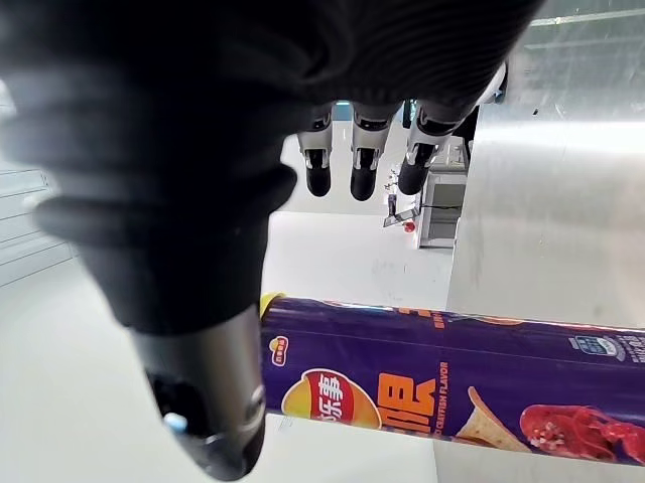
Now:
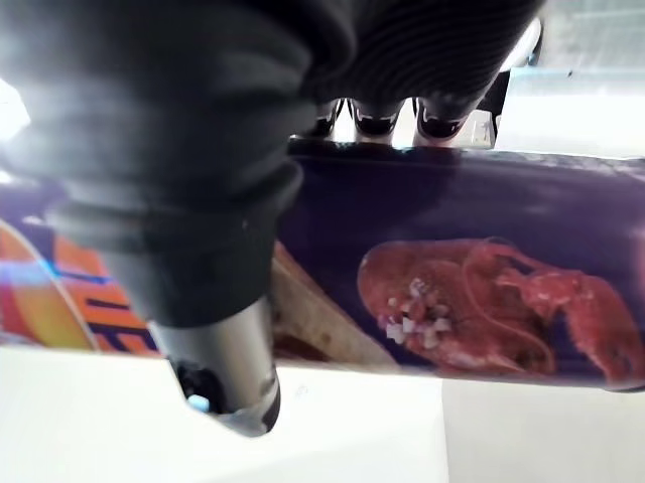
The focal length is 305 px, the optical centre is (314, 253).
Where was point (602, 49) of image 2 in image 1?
[565, 89]
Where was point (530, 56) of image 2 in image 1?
[497, 93]
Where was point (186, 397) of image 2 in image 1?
on the gripper
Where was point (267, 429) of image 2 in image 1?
on the gripper
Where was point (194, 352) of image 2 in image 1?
on the gripper
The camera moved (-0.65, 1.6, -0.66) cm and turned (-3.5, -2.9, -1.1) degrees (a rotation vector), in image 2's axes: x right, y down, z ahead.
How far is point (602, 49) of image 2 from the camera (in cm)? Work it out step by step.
In image 1: (565, 89)
Lens distortion: too large to triangulate
Depth by eye ≈ 22.9 cm
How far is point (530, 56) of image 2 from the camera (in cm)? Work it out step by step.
In image 1: (497, 93)
Lens distortion: small
With the camera's turn undone = (497, 93) rotated by (3.5, 2.9, 1.1) degrees = (529, 66)
Parallax in y = 66 - 56 = 10 px
Pixels from centre = 66 - 253 = -187 px
Depth = (focal length * move down - pixels from centre * move ahead) / parallax = (305 * 1.6 - (-187) * (-0.66)) / 10 = (488 - 123.42) / 10 = 364.58 / 10 = 36.5 cm
